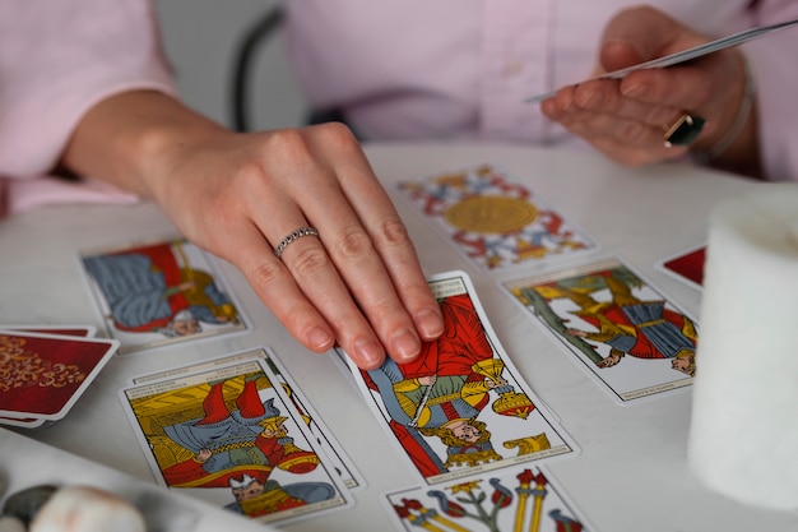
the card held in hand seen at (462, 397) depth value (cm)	62
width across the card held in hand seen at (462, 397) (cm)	6
